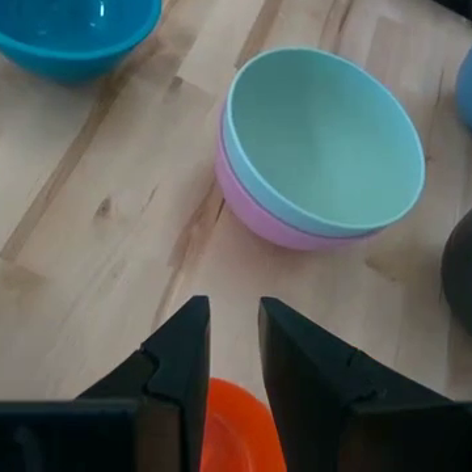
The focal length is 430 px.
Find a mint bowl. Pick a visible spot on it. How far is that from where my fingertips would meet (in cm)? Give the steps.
Where the fingertips would meet: at (235, 314), depth ≈ 11.0 cm
Mint bowl: at (324, 137), depth ≈ 35.2 cm
Ahead = object depth − fingertip depth = 35.2 − 11.0 = 24.2 cm
Right of the fingertips ≈ 9.6 cm
Down from the fingertips ≈ -10.5 cm
Straight-line distance = √(ahead² + right² + down²) = √(24.2² + 9.6² + (-10.5)²) = 28.1 cm
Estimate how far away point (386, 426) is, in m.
0.047
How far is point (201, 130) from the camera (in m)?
0.375
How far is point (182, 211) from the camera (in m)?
0.339
